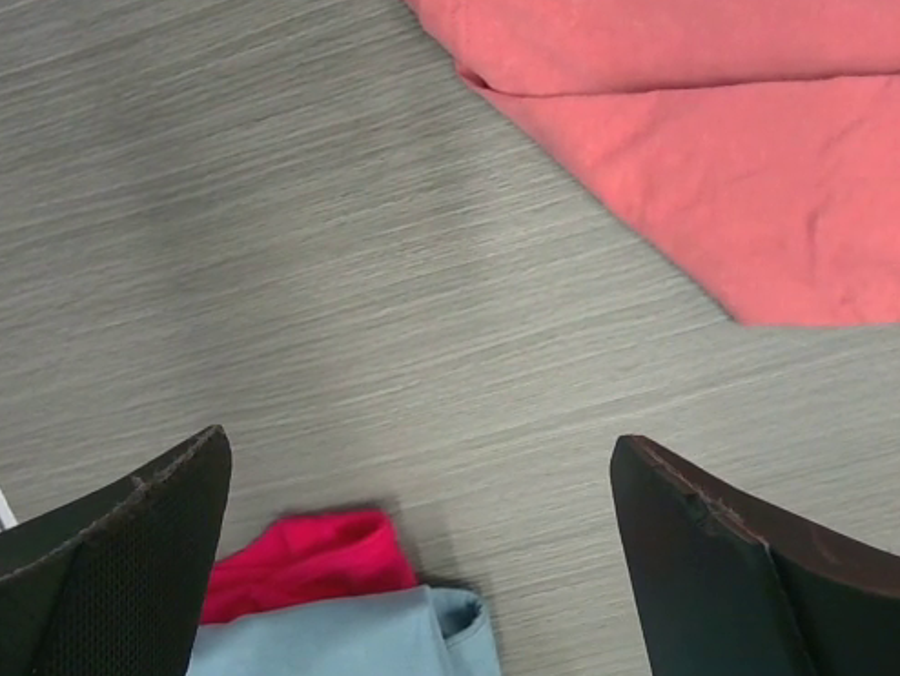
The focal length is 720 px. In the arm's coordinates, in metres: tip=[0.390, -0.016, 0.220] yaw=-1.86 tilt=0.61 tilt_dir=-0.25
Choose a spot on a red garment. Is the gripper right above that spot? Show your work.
Red garment: pixel (308, 560)
Going straight down, the gripper lands at: (440, 283)
Error right in the image ~ -0.068 m
Error up in the image ~ -0.144 m
Image right, in the arm's axes = (cos(yaw), sin(yaw)) = (cos(-1.86), sin(-1.86)) = (-0.285, -0.958)
Image up, in the arm's axes = (-sin(yaw), cos(yaw)) = (0.958, -0.285)
Move = error right * image right + error up * image up = -0.068 * (-0.285, -0.958) + (-0.144) * (0.958, -0.285) = (-0.119, 0.106) m
Goal = tip + move = (0.390, -0.016) + (-0.119, 0.106) = (0.271, 0.090) m
Length of the move = sqrt((-0.119)**2 + 0.106**2) = 0.159 m
Lined up (within 0.02 m)? 0.159 >= 0.02, so no
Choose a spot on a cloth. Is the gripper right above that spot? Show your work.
Cloth: pixel (787, 92)
Going straight down, the gripper lands at: (440, 283)
Error right in the image ~ 0.156 m
Error up in the image ~ 0.089 m
Image right, in the arm's axes = (cos(yaw), sin(yaw)) = (cos(-1.86), sin(-1.86)) = (-0.285, -0.958)
Image up, in the arm's axes = (-sin(yaw), cos(yaw)) = (0.958, -0.285)
Move = error right * image right + error up * image up = 0.156 * (-0.285, -0.958) + 0.089 * (0.958, -0.285) = (0.041, -0.175) m
Goal = tip + move = (0.390, -0.016) + (0.041, -0.175) = (0.431, -0.191) m
Length of the move = sqrt(0.041**2 + (-0.175)**2) = 0.180 m
Lined up (within 0.02 m)? 0.180 >= 0.02, so no
